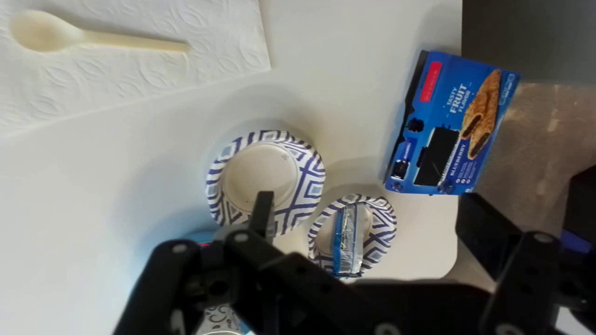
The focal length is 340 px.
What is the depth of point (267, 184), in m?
0.455
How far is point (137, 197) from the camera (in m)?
0.406
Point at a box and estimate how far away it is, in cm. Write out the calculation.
Position in the image: (460, 92)
Edge pixels: (433, 194), (470, 60)
Size in the image = √((470 − 433)² + (194 − 60)²) = 139 px
True size ≈ 19.1 cm
Depth = focal length × true size ÷ size in the image = 340 × 19.1 ÷ 139 = 46.7 cm
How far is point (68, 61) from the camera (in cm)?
33.0
